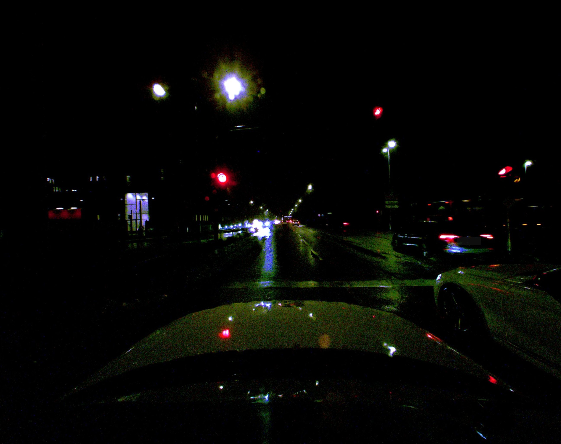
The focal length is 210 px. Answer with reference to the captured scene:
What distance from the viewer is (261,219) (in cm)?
4224

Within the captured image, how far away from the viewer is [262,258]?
8.78m

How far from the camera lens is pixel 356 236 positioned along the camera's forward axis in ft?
60.1

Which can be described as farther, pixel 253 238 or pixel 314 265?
pixel 253 238

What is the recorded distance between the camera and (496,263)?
2.92m

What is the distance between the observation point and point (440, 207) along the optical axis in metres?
20.1

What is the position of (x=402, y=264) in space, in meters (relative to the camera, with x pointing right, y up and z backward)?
(4.02, -1.48, -7.17)

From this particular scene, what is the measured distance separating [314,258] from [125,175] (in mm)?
48882

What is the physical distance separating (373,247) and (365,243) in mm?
1634

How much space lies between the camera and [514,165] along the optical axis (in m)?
50.9

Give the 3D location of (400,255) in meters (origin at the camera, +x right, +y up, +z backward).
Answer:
(4.96, -1.44, -8.97)

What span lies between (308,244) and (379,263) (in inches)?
256

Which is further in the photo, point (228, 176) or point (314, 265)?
point (228, 176)

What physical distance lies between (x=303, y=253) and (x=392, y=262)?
391 cm

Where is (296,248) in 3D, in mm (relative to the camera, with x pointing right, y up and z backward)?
(654, -1522, -11499)

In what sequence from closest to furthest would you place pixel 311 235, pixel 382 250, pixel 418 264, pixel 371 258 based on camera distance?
pixel 418 264
pixel 371 258
pixel 382 250
pixel 311 235

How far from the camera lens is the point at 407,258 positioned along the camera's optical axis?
8.13 metres

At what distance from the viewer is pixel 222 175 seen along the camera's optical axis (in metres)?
8.90

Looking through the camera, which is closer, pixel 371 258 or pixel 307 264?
pixel 307 264

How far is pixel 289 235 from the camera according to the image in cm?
2141

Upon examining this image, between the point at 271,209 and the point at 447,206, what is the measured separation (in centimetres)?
2907

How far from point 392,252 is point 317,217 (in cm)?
4341

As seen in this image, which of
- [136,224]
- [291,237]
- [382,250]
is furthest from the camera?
[136,224]
